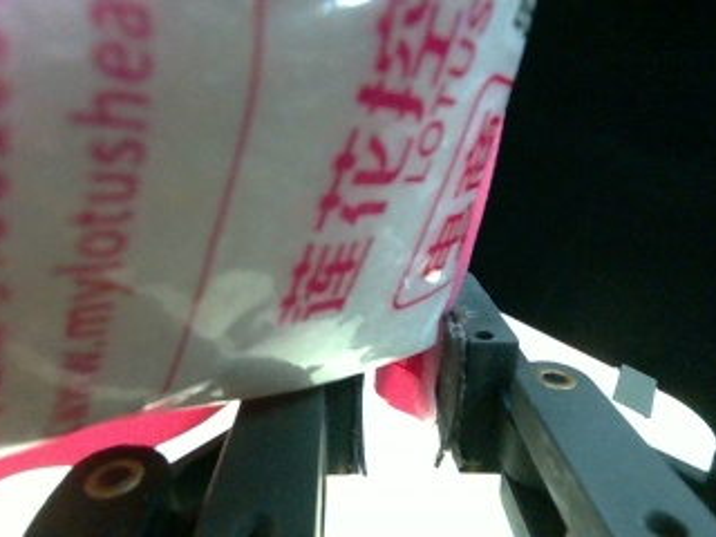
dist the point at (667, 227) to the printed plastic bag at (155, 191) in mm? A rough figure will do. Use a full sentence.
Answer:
Taking depth into account, the point at (667, 227) and the printed plastic bag at (155, 191) are 255 mm apart.
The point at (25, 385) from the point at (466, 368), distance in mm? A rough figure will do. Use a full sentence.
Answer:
The Euclidean distance from the point at (25, 385) to the point at (466, 368) measures 57 mm.
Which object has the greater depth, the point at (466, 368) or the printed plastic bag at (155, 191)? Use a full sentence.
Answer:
Of the point at (466, 368) and the printed plastic bag at (155, 191), the one farther from the camera is the point at (466, 368).
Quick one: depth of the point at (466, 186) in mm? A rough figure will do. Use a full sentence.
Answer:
The point at (466, 186) appears at a camera distance of 66 mm.
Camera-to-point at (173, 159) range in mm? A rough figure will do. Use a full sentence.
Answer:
In this image, the depth of the point at (173, 159) is roughly 43 mm.
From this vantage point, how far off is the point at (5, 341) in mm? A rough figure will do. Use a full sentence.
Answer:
The range from the camera to the point at (5, 341) is 44 mm.
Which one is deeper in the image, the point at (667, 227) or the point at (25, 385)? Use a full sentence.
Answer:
Between the point at (25, 385) and the point at (667, 227), the object deeper in the scene is the point at (667, 227).
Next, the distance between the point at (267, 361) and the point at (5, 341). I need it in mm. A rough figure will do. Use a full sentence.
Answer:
In the real scene, the point at (267, 361) and the point at (5, 341) are separated by 29 mm, point to point.
